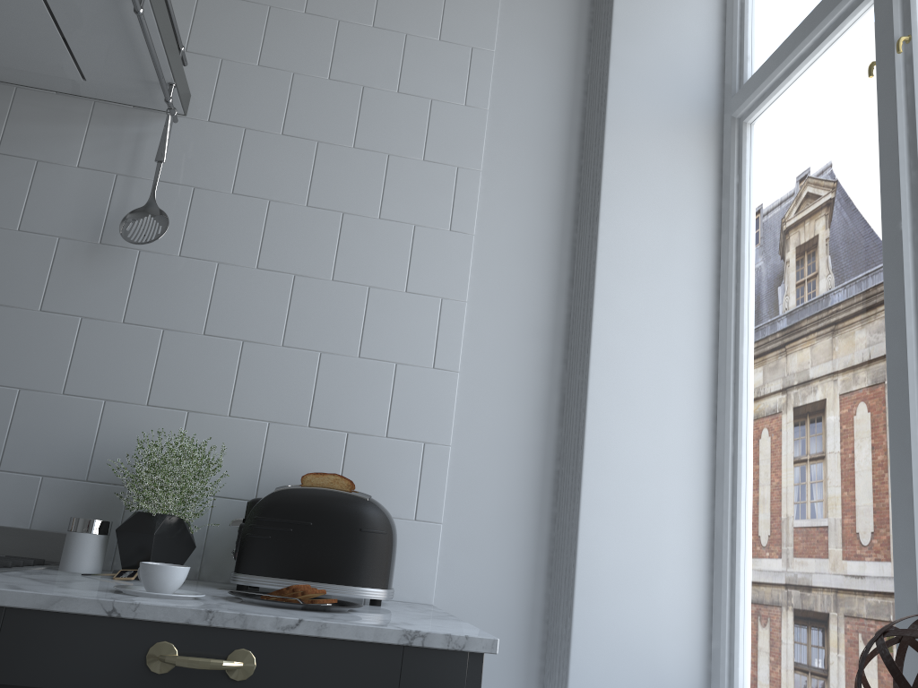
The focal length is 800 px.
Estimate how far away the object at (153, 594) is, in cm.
113.5
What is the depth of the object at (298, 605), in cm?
123.5
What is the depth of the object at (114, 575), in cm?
137.4
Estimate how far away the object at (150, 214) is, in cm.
168.1
